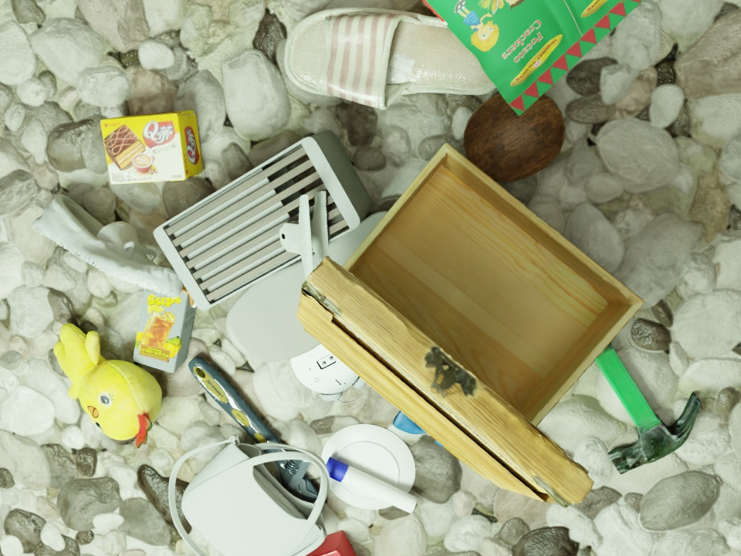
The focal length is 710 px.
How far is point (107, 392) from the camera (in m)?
0.954
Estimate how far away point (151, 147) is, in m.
0.873
